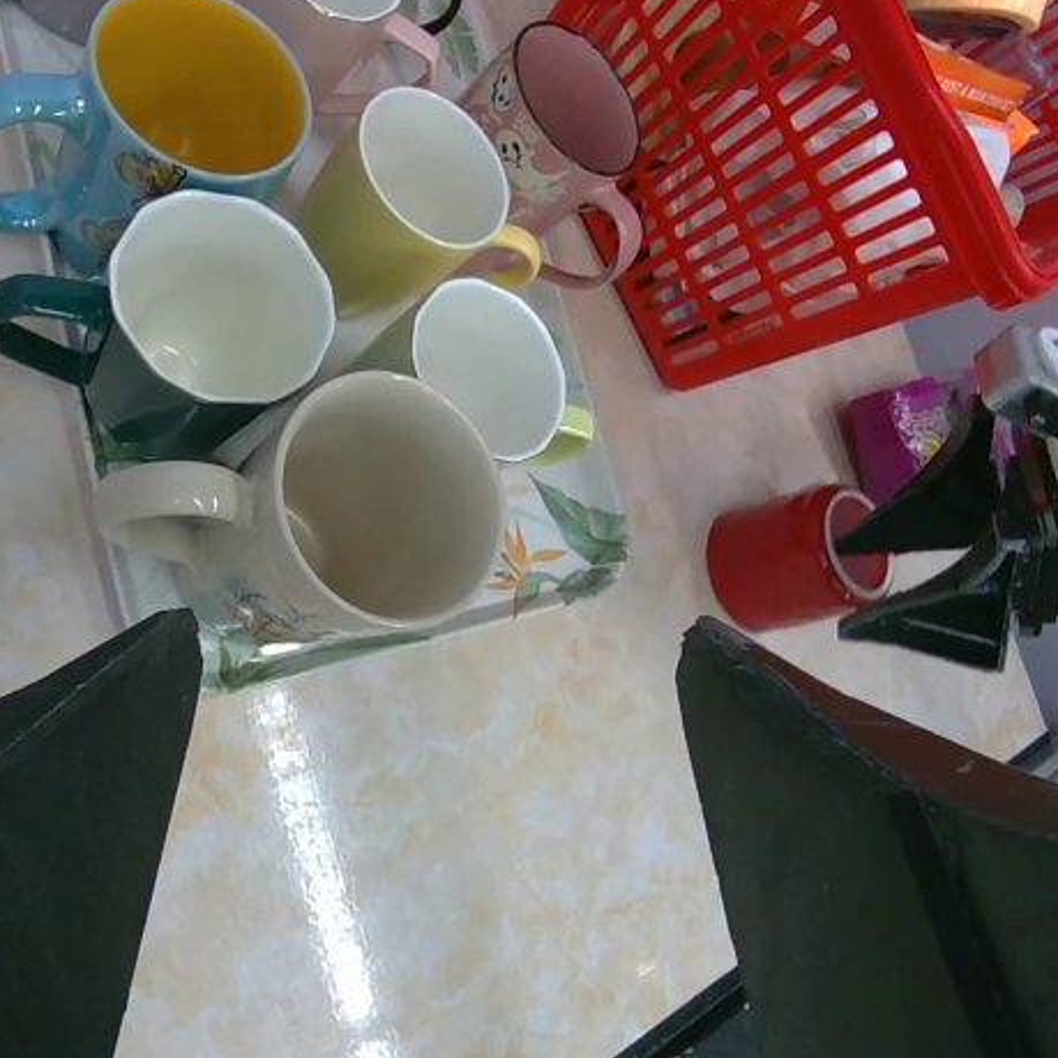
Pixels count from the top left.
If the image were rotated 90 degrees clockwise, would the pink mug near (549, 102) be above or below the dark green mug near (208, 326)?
Below.
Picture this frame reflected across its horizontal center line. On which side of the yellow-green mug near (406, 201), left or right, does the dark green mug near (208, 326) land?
Left.
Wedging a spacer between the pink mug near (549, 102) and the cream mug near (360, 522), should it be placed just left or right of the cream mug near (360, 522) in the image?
Right.
